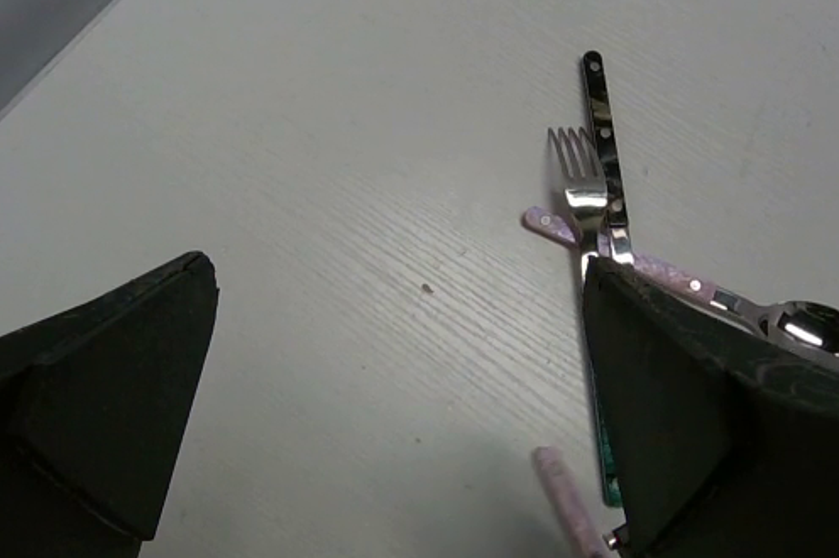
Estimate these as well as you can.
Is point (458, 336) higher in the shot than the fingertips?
no
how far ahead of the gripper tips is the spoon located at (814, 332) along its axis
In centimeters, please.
about 9.0 cm
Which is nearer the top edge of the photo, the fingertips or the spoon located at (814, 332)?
the fingertips
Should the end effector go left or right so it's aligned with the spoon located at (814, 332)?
right
